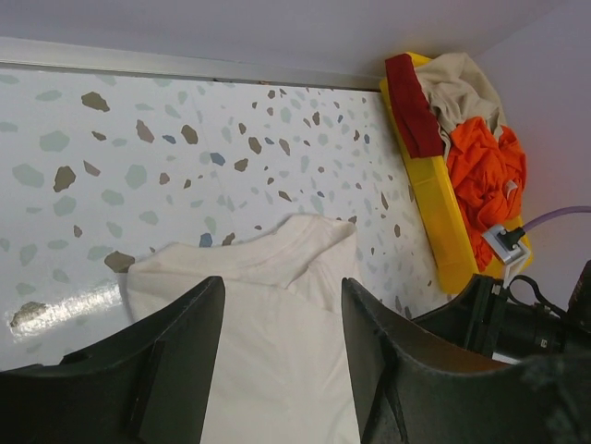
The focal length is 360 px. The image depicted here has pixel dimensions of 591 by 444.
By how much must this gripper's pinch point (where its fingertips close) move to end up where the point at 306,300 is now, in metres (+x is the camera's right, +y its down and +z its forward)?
(0.013, 0.052, 0.218)

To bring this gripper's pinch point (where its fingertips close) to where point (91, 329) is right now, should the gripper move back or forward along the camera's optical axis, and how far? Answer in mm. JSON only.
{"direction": "forward", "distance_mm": 93}

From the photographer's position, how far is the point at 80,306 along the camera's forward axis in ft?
0.789

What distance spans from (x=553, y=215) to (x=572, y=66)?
0.788 ft

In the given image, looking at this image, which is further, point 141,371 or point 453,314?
point 453,314

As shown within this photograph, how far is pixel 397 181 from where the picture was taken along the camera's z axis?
20.92 inches

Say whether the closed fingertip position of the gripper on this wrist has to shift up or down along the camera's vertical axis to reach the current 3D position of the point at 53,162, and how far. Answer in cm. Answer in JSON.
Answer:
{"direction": "up", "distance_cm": 6.8}

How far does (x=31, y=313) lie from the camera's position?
0.731 feet

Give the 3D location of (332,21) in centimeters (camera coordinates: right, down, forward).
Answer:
(3.3, -21.2, 37.3)

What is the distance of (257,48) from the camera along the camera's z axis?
0.371 m

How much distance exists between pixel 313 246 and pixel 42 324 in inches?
9.64

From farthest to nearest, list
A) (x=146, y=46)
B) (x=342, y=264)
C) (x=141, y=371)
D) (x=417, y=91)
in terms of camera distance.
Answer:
(x=417, y=91) > (x=342, y=264) > (x=146, y=46) > (x=141, y=371)

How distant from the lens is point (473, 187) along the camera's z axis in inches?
20.79

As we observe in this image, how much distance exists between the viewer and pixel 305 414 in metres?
0.333

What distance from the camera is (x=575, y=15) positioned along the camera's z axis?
1.817ft

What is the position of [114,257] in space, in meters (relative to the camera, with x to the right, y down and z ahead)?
(-0.137, 0.024, 0.261)

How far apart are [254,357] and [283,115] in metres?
0.260

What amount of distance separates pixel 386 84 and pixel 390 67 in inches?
1.18

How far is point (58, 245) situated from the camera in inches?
9.46

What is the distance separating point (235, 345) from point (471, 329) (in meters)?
0.241

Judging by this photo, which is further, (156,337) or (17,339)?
(17,339)

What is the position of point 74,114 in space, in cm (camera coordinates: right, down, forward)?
(-17.0, -8.3, 26.6)

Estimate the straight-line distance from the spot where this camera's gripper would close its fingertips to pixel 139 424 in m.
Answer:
0.084

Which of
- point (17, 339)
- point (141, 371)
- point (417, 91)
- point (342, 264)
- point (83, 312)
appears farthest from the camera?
point (417, 91)

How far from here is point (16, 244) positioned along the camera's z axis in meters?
0.226

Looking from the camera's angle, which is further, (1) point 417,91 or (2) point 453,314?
(1) point 417,91

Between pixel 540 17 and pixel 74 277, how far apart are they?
2.434ft
